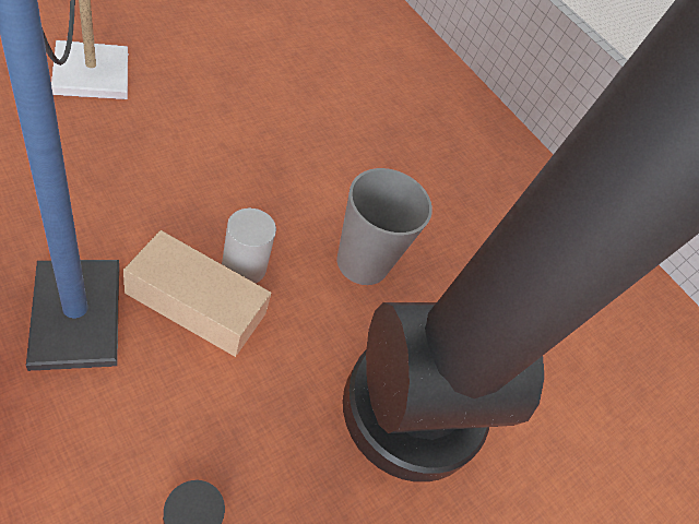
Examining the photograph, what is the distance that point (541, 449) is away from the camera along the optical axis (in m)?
0.653

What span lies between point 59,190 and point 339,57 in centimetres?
57.5

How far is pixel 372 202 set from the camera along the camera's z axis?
0.700 m

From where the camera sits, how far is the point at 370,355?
0.580 meters

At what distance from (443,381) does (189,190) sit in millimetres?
389

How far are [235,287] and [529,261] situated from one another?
331 mm

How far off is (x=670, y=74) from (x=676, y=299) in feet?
2.099

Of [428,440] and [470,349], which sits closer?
[470,349]

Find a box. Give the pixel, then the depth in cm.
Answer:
(196,292), 60.9 cm

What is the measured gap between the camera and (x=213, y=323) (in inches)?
23.63

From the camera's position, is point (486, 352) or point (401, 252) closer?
point (486, 352)

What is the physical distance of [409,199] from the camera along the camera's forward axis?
2.240 ft

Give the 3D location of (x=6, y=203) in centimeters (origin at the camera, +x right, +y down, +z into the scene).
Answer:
(-35.6, -6.1, 66.5)

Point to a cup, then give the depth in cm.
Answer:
[386, 211], 70.8 cm

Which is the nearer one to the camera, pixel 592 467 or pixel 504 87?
pixel 592 467

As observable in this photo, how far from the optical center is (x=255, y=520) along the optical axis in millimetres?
548

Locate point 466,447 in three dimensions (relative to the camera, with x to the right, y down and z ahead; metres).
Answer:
(0.109, 0.172, 0.596)

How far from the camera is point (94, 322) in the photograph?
59.8 centimetres

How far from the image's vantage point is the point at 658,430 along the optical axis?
2.298 feet

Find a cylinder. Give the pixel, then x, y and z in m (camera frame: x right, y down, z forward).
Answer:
(249, 242), at (-0.097, -0.019, 0.623)
